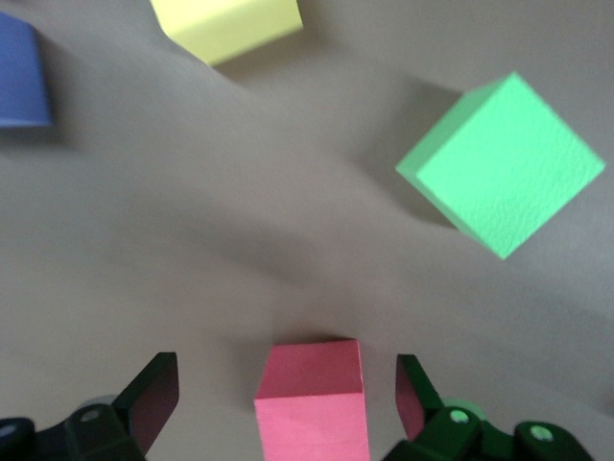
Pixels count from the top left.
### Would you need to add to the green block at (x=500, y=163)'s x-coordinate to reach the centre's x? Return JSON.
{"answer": "no"}

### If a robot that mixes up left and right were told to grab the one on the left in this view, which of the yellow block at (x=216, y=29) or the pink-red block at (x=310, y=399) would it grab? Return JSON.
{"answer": "the pink-red block"}

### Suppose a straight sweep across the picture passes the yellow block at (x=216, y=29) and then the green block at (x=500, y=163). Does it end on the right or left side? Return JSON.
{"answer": "right"}

